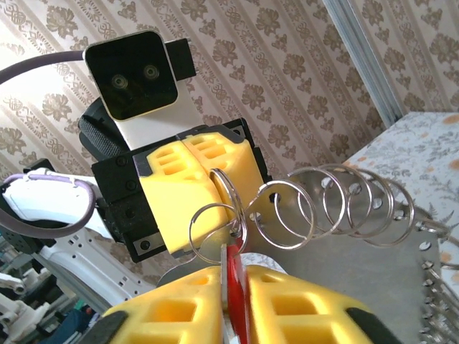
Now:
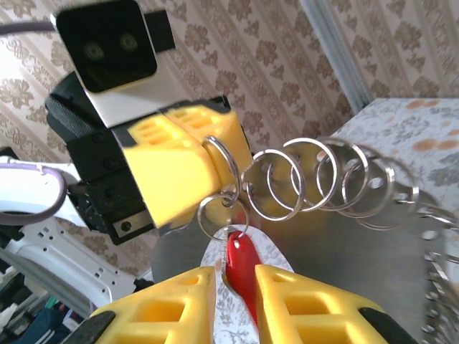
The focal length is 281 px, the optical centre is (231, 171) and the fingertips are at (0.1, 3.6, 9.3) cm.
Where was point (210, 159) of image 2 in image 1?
[218, 193]
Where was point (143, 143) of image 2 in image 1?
[158, 172]
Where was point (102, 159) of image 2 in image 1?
[124, 181]
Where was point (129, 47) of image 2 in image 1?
[152, 76]
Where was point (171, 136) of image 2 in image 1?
[185, 166]
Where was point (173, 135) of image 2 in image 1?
[187, 165]
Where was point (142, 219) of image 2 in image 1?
[160, 239]
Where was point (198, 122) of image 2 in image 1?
[212, 152]
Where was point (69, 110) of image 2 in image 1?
[99, 131]
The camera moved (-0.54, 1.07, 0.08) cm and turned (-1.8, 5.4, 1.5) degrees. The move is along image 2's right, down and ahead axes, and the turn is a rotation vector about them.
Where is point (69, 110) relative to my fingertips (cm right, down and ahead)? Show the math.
Match in image 1: (99, 131)
Lens distortion: small
Without the rotation = (99, 131) rotated by (1.8, -5.4, -1.5) degrees = (63, 124)
Shift in y = 124 - 110 = 14 px
Pixels from centre = 124 - 171 = -47 px
Depth = (focal length · move down - pixels from centre · move ahead) / shift = (281 · 1.07 - (-47) · 0.08) / 14 = (300.67 - (-3.76)) / 14 = 304.43 / 14 = 21.7 cm
Right of the camera = (x - centre x) · depth / focal length = (69 - 231) · 21.7 / 281 = -12.5 cm
Down from the camera = (y - centre y) · depth / focal length = (110 - 171) · 21.7 / 281 = -4.7 cm
From the fingertips = (right, down, depth) - fingertips = (-12.5, -4.7, 21.7) - (0.1, 3.6, 9.3) = (-12.6, -8.3, 12.4) cm
Between the fingers? no
